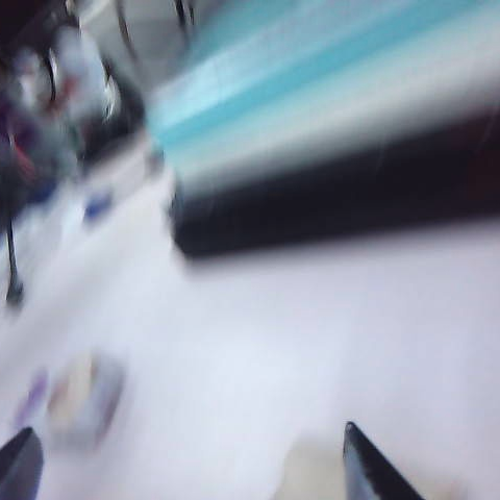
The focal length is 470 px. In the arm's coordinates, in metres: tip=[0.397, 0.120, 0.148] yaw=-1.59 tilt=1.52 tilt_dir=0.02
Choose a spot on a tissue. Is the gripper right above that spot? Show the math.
Tissue: pixel (318, 474)
Where the gripper would land: below the picture
Offset right in the picture: about -0.030 m
Offset up in the picture: about 0.055 m
Picture right, in the arm's axes = (cos(yaw), sin(yaw)) = (cos(-1.59), sin(-1.59)) = (-0.019, -1.000)
Picture up, in the arm's axes = (-sin(yaw), cos(yaw)) = (1.000, -0.019)
Move = offset right * picture right + offset up * picture up = -0.030 * (-0.019, -1.000) + 0.055 * (1.000, -0.019) = (0.056, 0.029) m
New position = tip + move = (0.397, 0.120) + (0.056, 0.029) = (0.453, 0.149) m
Length of the move = sqrt(0.056^2 + 0.029^2) = 0.063 m
Lined up (within 0.02 m)? 0.063 >= 0.02, so no
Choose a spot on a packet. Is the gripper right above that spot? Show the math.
Packet: pixel (78, 401)
Where the gripper would land: below the picture
Offset right in the picture: about -0.189 m
Offset up in the picture: about 0.142 m
Picture right, in the arm's axes = (cos(yaw), sin(yaw)) = (cos(-1.59), sin(-1.59)) = (-0.019, -1.000)
Picture up, in the arm's axes = (-sin(yaw), cos(yaw)) = (1.000, -0.019)
Move = offset right * picture right + offset up * picture up = -0.189 * (-0.019, -1.000) + 0.142 * (1.000, -0.019) = (0.146, 0.186) m
New position = tip + move = (0.397, 0.120) + (0.146, 0.186) = (0.543, 0.306) m
Length of the move = sqrt(0.146^2 + 0.186^2) = 0.236 m
Lined up (within 0.02 m)? 0.236 >= 0.02, so no
